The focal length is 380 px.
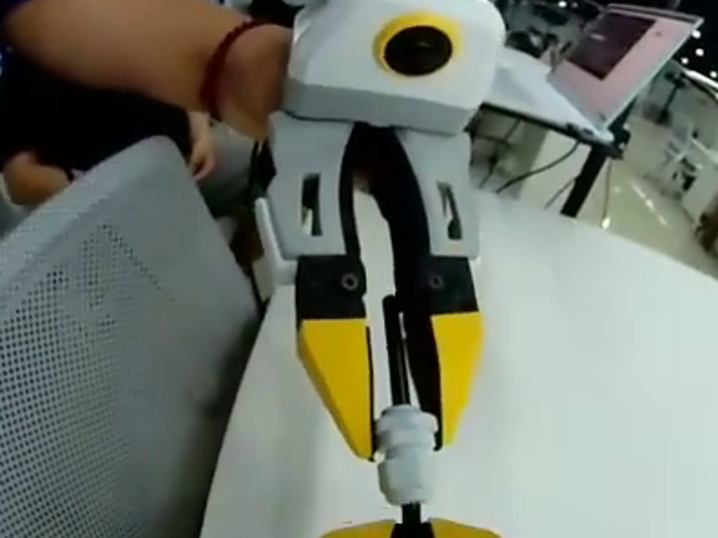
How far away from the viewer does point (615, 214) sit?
2.507m

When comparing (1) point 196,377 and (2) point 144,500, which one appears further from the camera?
(1) point 196,377

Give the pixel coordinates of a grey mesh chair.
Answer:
(38, 432)

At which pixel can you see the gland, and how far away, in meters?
(403, 439), 0.106 meters

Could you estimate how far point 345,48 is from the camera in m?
0.114

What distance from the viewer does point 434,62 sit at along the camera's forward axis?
0.119 meters

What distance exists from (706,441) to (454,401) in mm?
384

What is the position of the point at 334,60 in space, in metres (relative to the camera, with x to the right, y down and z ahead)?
(-0.010, -0.072, 0.117)

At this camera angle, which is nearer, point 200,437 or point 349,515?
point 349,515

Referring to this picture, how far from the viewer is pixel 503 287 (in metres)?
0.377

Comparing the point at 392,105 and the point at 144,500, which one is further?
the point at 144,500

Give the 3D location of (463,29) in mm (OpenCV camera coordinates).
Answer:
(32, -83, 109)

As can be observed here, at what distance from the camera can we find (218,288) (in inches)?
11.05

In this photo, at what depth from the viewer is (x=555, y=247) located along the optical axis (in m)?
0.454

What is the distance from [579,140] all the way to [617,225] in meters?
2.512

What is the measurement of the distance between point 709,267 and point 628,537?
140.36 inches

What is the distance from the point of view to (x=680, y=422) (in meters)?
0.270

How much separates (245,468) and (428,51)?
0.792 feet

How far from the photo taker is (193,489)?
8.43 inches
